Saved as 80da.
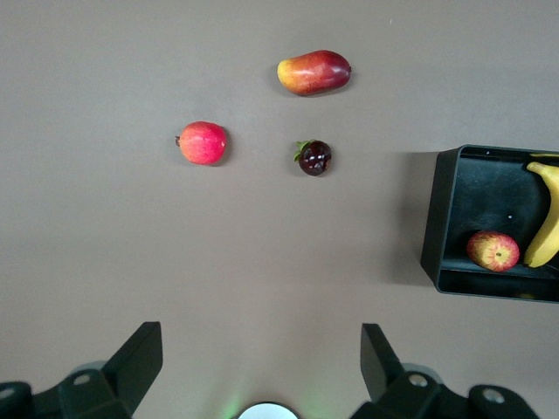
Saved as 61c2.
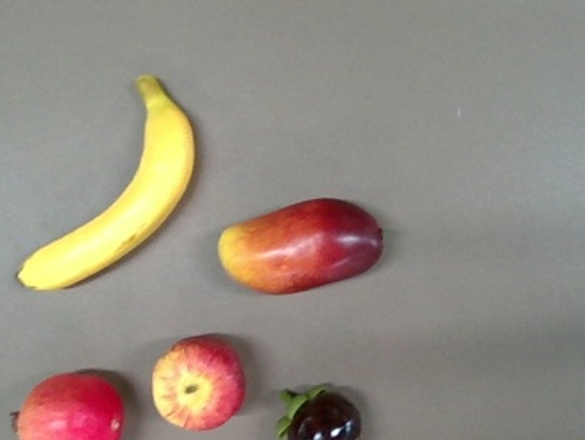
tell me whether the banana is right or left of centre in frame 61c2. left
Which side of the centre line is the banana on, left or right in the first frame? right
